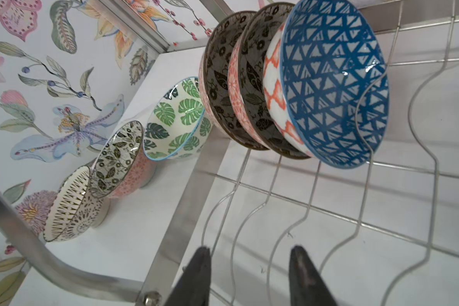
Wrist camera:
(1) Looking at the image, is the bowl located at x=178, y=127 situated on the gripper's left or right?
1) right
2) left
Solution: 2)
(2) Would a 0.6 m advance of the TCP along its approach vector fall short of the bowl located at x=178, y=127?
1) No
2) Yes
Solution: 1)
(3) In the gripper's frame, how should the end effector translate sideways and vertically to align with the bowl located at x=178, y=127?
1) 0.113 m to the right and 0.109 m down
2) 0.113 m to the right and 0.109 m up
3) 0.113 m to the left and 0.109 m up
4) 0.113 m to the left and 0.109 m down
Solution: 4)
